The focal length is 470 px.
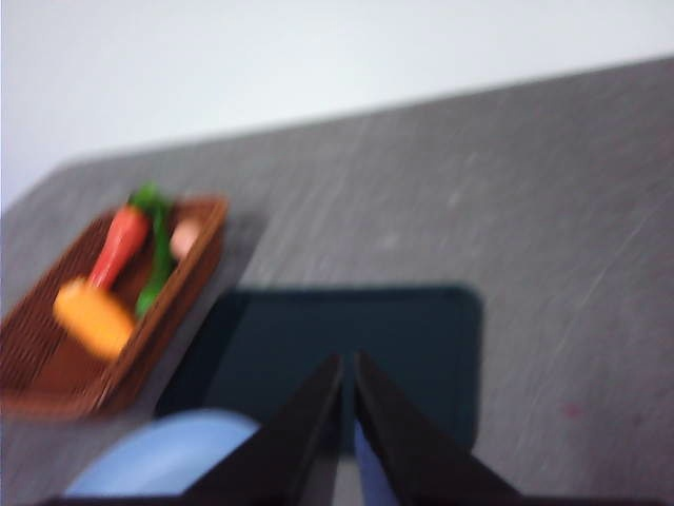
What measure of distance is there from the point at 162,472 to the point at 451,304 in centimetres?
26.5

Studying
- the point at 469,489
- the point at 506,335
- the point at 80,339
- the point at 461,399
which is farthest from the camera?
the point at 80,339

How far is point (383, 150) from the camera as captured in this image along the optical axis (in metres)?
0.65

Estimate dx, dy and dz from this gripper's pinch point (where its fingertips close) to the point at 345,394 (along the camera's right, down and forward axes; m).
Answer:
(-0.001, 0.082, 0.248)

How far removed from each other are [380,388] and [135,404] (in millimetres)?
403

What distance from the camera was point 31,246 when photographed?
745mm

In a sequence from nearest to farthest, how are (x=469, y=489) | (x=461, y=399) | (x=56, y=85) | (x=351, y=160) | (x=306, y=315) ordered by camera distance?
(x=469, y=489) < (x=461, y=399) < (x=306, y=315) < (x=351, y=160) < (x=56, y=85)

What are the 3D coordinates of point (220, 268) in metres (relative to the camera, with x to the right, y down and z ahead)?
(-0.145, 0.020, 0.553)

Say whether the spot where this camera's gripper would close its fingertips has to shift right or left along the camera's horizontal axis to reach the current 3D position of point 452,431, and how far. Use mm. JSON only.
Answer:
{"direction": "right", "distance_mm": 72}

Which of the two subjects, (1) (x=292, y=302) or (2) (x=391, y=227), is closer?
(1) (x=292, y=302)

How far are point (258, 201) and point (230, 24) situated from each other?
291 mm

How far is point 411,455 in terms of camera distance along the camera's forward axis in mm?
74

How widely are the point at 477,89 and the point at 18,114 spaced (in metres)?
0.87

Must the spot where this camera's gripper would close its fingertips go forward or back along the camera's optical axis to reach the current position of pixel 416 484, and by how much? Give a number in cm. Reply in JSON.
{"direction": "back", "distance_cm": 5.6}

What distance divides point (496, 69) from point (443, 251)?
351 mm

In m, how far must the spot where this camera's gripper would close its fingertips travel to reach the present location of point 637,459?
0.26

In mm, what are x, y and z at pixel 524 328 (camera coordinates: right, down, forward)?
(142, 61, 376)

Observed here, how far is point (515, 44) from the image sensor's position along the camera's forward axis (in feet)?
2.13

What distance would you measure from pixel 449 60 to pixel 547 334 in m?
0.46

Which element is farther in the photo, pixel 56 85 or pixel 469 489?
pixel 56 85

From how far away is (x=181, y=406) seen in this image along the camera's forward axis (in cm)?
40.9

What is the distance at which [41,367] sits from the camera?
1.628 feet

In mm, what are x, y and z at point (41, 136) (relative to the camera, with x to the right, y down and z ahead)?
(-612, -232, 961)

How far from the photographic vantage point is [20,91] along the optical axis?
2.934ft

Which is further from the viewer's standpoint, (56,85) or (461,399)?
(56,85)

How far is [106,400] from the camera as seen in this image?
1.235 feet

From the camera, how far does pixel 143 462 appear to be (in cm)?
36.7
